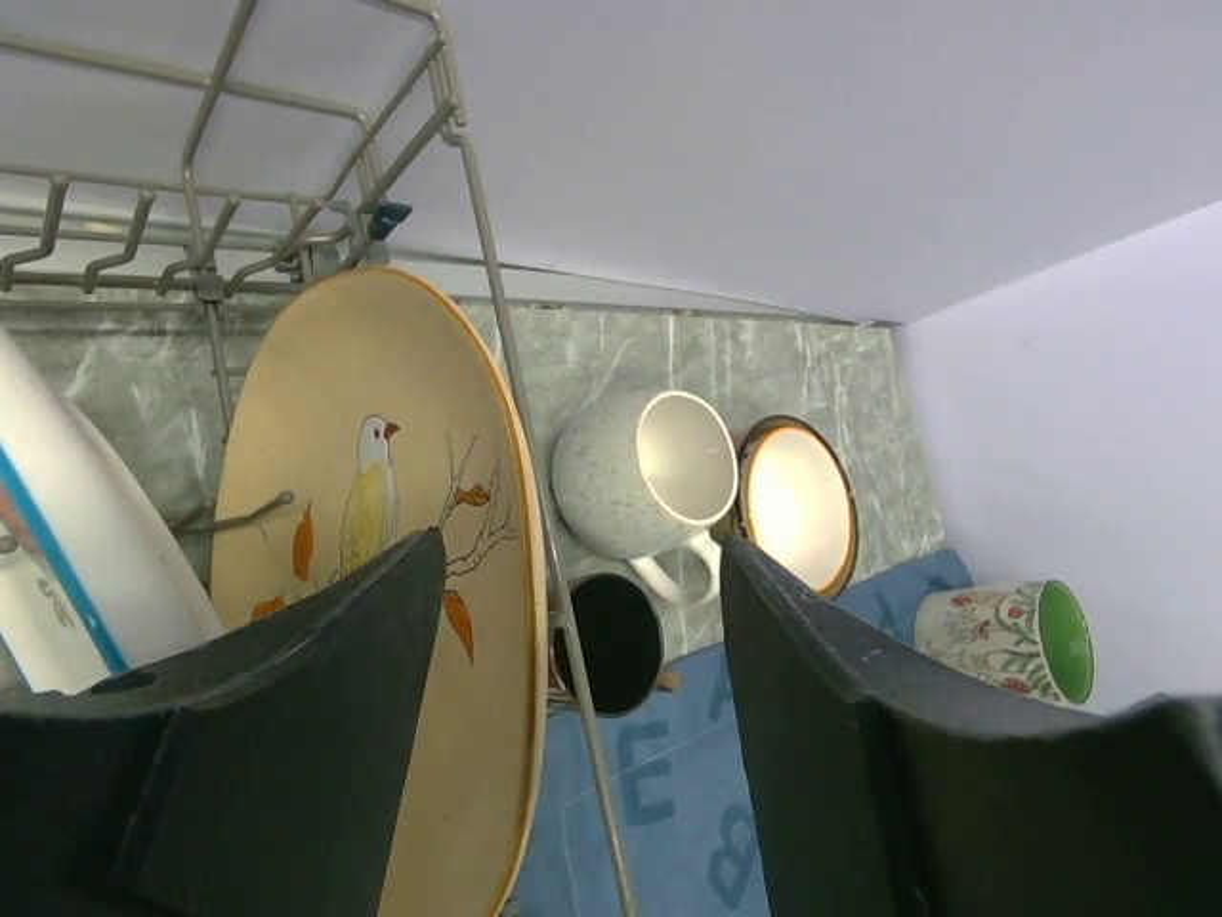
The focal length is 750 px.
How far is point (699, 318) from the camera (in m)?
0.585
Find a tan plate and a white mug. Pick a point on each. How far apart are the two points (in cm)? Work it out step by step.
Tan plate: at (375, 411), depth ≈ 22.9 cm
White mug: at (625, 478), depth ≈ 39.4 cm
Offset across the image ≈ 8.4 cm
Depth offset = 39.4 − 22.9 = 16.5 cm
Total distance = √(offset across the image² + depth offset²) = √(8.4² + 16.5²) = 18.5 cm
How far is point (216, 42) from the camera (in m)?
0.262
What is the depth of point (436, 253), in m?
0.440
